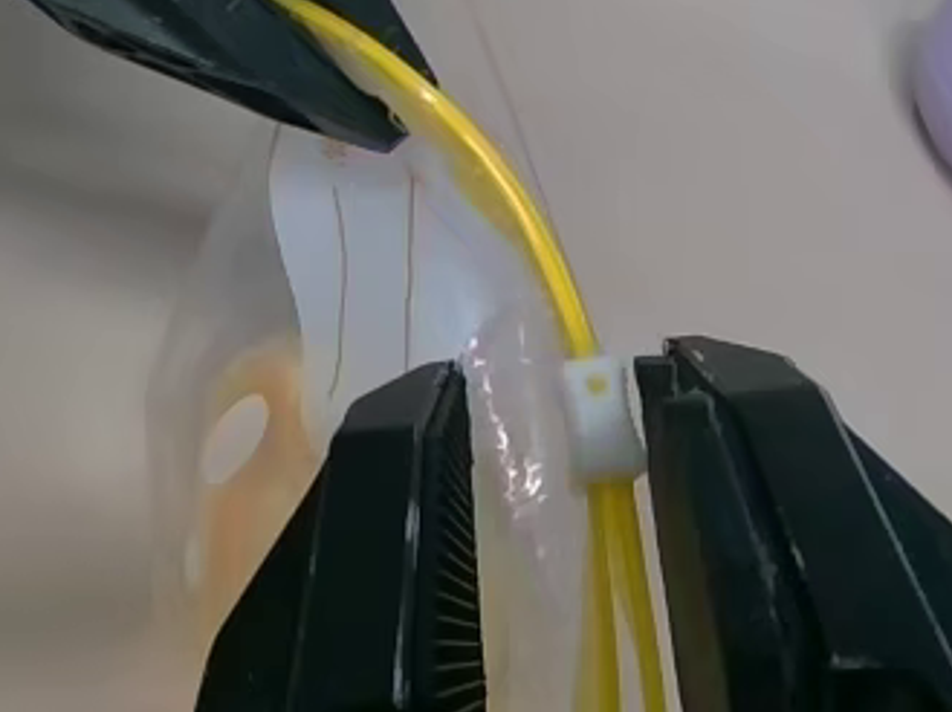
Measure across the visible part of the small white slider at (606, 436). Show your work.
Actual span ≈ 1.1 cm
Edge pixels: (597, 358), (612, 481)
Span in the image = sqrt((612 - 597)^2 + (481 - 358)^2) = 124 px
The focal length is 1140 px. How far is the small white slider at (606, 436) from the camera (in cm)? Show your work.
Distance from the camera = focal length * actual span / span in the image = 1140 * 1.1 / 124 = 10.1 cm
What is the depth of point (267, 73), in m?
0.137
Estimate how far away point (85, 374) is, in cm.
22.7
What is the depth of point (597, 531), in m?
0.096
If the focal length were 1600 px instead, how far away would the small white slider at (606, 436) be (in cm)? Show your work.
Distance from the camera = focal length * actual span / span in the image = 1600 * 1.1 / 124 = 14.2 cm
